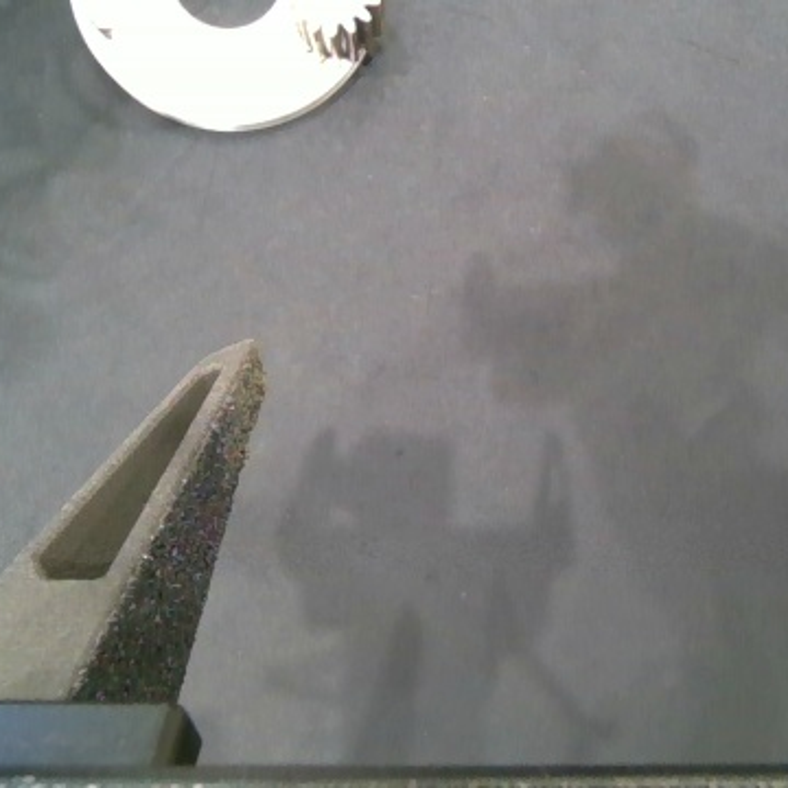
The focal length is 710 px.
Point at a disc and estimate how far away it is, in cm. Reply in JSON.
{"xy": [204, 64], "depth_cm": 31.5}
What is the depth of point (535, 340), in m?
0.33
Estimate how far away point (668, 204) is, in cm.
33.6
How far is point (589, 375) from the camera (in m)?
0.33
